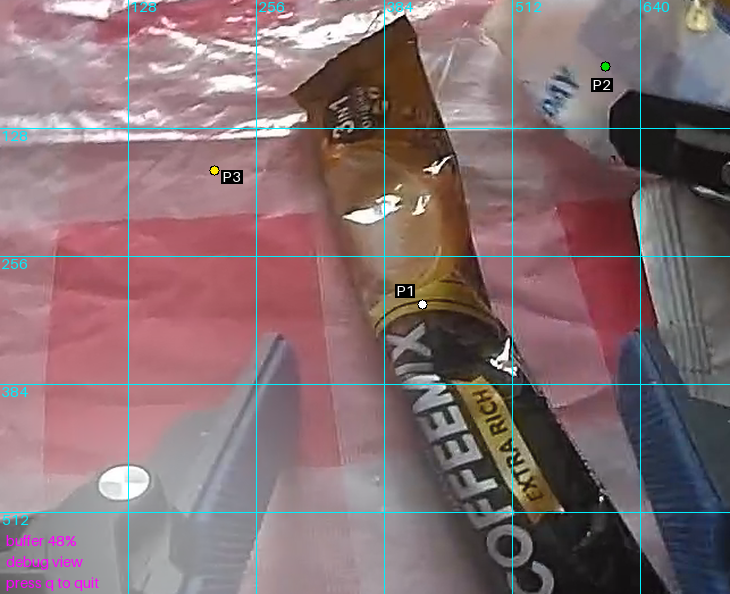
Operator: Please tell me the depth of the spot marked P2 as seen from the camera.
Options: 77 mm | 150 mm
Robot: 150 mm
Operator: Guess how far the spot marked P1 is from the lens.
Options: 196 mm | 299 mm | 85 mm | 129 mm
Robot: 129 mm
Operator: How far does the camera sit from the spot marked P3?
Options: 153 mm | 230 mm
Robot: 153 mm
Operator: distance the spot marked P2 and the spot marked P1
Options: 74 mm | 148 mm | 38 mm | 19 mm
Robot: 74 mm
